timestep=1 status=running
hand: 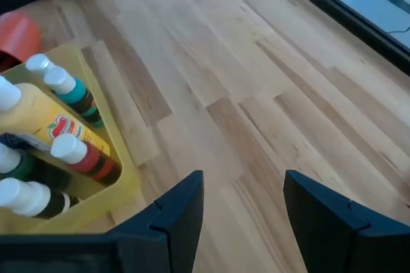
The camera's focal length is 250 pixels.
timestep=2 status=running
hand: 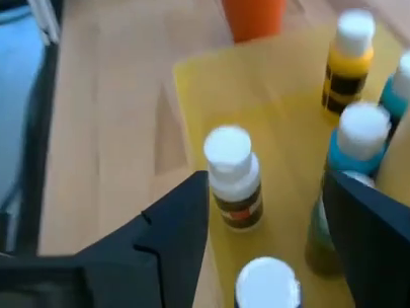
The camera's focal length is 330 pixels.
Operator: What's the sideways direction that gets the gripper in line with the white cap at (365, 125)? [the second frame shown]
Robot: right
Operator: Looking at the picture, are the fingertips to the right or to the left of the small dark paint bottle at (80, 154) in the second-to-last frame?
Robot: right
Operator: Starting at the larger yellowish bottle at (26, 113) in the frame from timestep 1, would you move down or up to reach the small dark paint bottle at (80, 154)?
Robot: down
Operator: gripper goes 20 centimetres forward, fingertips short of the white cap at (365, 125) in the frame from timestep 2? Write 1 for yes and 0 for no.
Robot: 0
